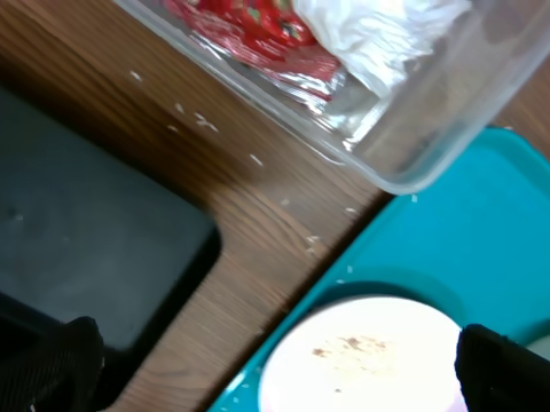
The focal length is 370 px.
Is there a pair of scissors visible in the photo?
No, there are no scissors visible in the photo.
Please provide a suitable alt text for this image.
A view from above of a wooden table scattered with crumbs, with several containers and a round white item between two dark gripper fingers.
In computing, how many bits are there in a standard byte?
Eight bits
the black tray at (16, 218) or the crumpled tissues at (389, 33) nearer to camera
The crumpled tissues
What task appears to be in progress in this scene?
The gripper appears to be clearing up a table after a meal or snack.
